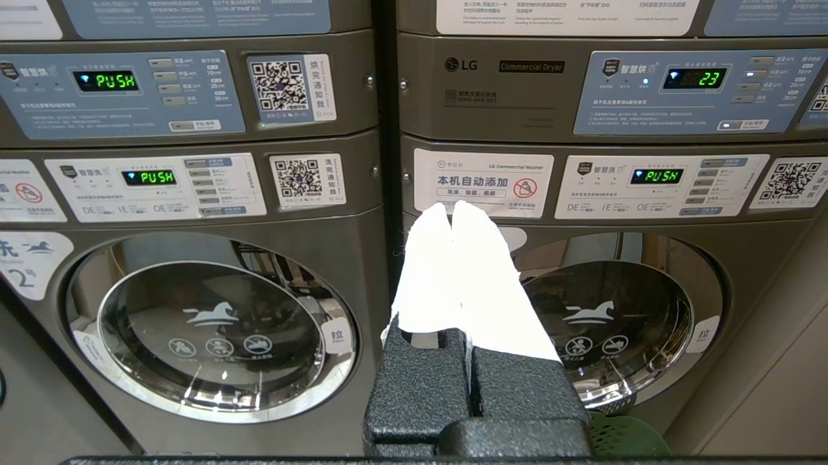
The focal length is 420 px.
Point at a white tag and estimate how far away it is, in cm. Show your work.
Position in the image: (499, 181)
Edges: (414, 180), (547, 186)
Apparent span = sqrt((547 - 414)**2 + (186 - 180)**2) = 133 px
Actual span ~ 18.7 cm
Distance = focal length * actual span / apparent span = 420 * 18.7 / 133 = 59.1 cm
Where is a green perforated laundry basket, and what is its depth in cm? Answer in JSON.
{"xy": [625, 438], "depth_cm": 98.8}
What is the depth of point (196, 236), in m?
0.66
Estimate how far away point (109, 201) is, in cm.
60.2
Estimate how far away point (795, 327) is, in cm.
80.2
